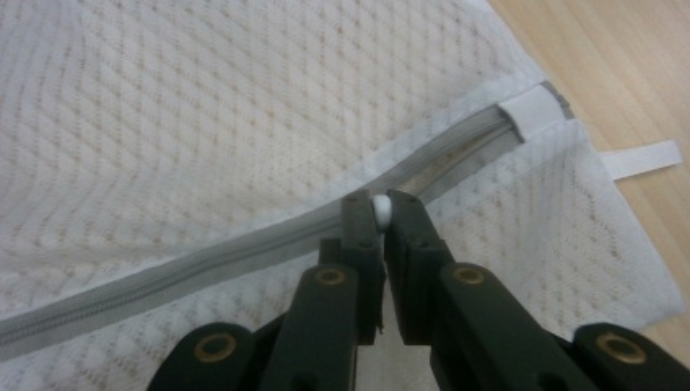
How wide does the white fabric tag seen at 532,109 measure?

0.7 inches

